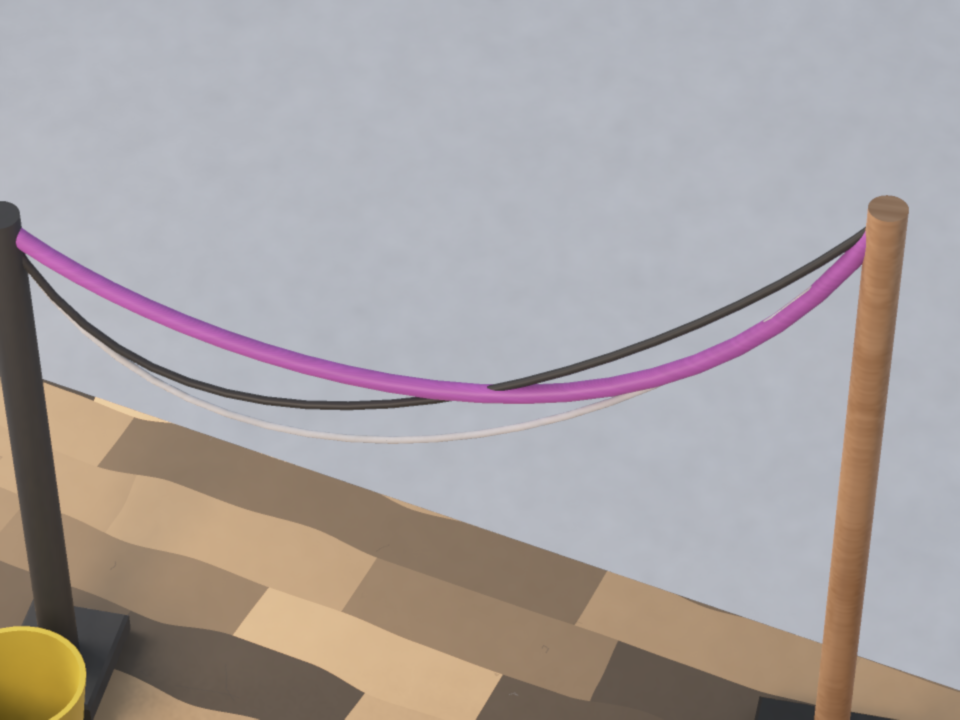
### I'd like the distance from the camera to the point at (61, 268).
5.0 ft

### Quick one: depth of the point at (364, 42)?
11.1 ft

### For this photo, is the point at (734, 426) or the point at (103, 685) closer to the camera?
the point at (103, 685)

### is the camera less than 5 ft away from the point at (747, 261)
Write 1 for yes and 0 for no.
0

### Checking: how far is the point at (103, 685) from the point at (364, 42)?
5.7 ft

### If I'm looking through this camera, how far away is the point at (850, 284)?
10.2 ft

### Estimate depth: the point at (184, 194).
10.6 ft

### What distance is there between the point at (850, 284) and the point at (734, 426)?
0.8 ft

